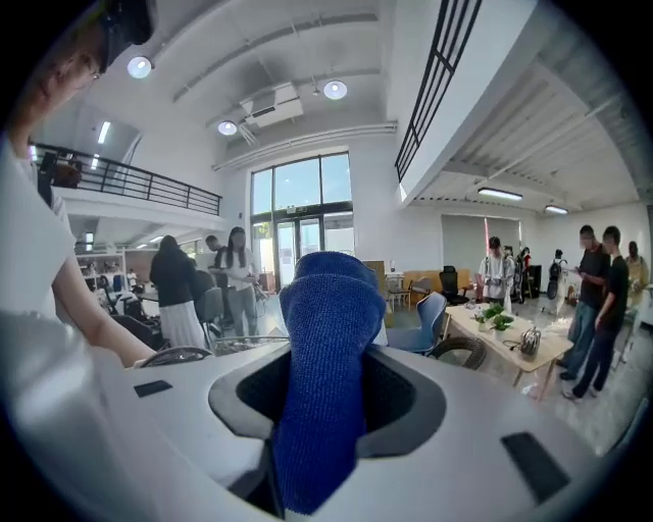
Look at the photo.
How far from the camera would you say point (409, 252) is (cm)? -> 377.8
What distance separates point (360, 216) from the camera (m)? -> 3.999
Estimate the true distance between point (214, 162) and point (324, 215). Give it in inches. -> 175.0
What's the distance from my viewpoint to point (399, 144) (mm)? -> 3305
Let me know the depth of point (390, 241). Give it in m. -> 3.871
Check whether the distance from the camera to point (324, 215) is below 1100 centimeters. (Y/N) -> Y.
